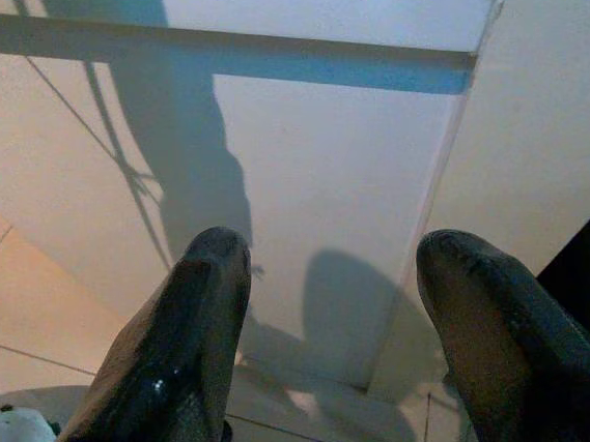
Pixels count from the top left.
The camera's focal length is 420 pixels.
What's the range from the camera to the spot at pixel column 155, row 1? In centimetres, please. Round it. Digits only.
21
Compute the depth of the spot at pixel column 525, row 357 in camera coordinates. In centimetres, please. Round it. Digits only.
6
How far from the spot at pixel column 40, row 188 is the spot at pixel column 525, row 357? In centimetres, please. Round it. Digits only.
51
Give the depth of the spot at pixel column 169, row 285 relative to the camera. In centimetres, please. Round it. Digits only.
7
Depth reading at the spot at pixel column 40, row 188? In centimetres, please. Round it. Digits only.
46
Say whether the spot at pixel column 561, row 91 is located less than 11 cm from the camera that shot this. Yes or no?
no
